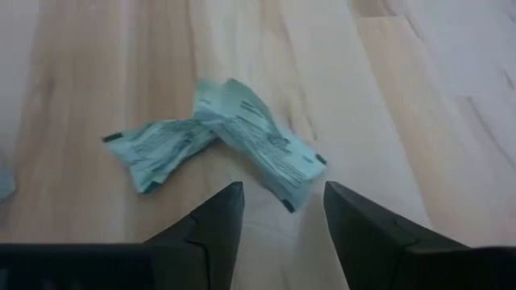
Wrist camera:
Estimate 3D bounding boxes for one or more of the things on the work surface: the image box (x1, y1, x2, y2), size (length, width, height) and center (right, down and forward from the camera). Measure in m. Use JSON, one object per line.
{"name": "light green paper packet", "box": [193, 79, 326, 212], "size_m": [0.066, 0.026, 0.020], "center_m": [-0.002, -0.003, 0.112]}

